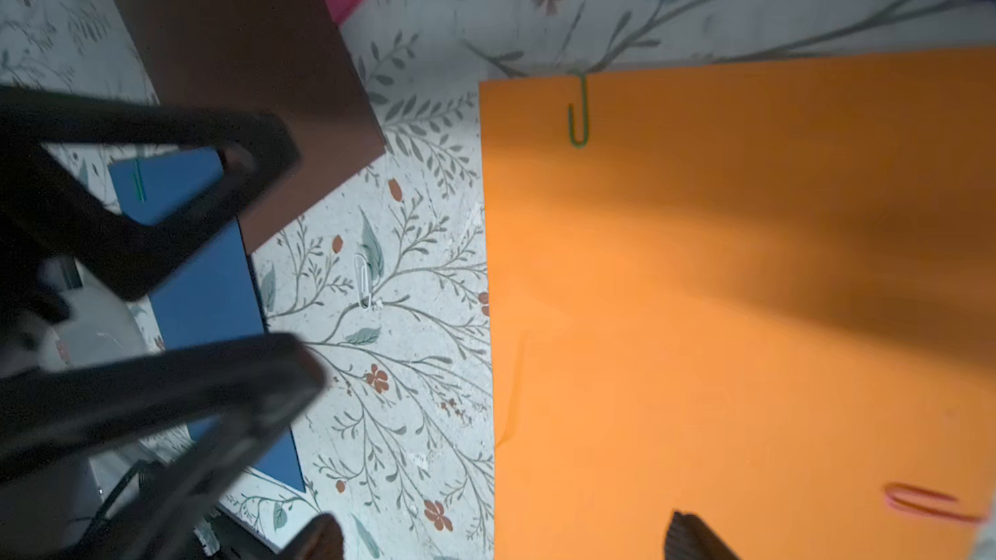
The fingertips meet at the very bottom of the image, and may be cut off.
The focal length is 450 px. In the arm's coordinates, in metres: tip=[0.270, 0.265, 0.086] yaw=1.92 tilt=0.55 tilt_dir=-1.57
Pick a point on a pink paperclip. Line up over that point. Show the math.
Pink paperclip: pixel (929, 504)
Where the gripper would land: (625, 379)
Offset right in the image ~ 0.085 m
Offset up in the image ~ -0.014 m
Image right, in the arm's axes = (cos(yaw), sin(yaw)) = (cos(1.92), sin(1.92)) = (-0.342, 0.940)
Image up, in the arm's axes = (-sin(yaw), cos(yaw)) = (-0.940, -0.342)
Move = offset right * image right + offset up * image up = 0.085 * (-0.342, 0.940) + (-0.014) * (-0.940, -0.342) = (-0.016, 0.085) m
Target = tip + move = (0.270, 0.265) + (-0.016, 0.085) = (0.254, 0.350) m
Length of the move = sqrt((-0.016)**2 + 0.085**2) = 0.086 m
Already lined up (within 0.02 m)? 0.086 >= 0.02, so no
